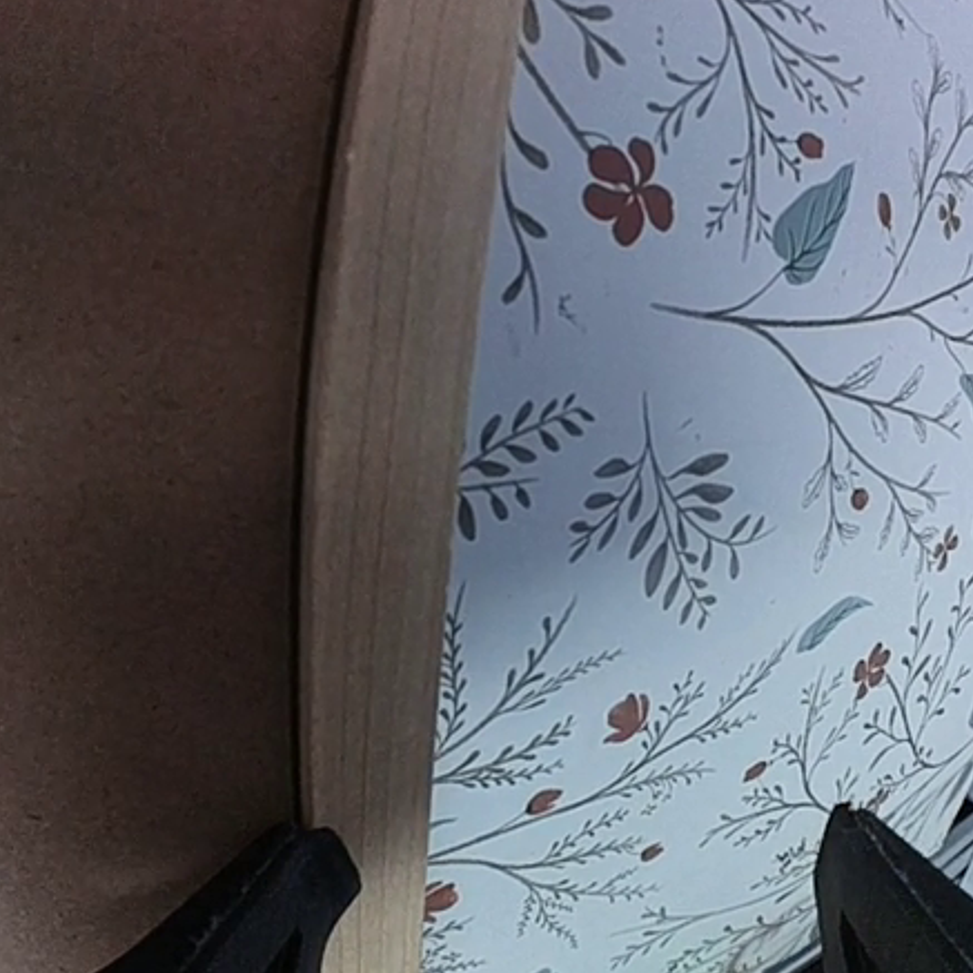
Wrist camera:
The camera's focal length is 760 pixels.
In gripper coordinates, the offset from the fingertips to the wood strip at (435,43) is 0.01 m left, 0.10 m up and 0.02 m forward.
